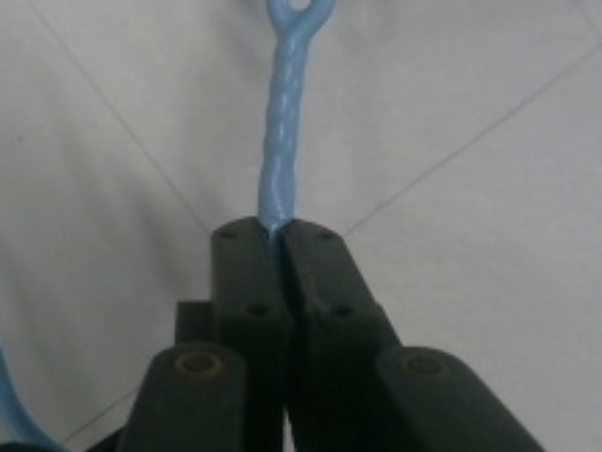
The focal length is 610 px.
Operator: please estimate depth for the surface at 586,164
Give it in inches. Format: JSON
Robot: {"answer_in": 5.6}
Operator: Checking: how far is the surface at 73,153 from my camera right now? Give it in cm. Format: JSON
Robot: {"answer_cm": 12.7}
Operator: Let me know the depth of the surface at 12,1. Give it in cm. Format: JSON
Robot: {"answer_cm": 12.3}
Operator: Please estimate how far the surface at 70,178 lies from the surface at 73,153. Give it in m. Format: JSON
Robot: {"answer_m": 0.006}
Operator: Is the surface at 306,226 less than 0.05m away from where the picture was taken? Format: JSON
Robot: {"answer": false}
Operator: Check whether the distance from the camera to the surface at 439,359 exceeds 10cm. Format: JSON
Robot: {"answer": false}
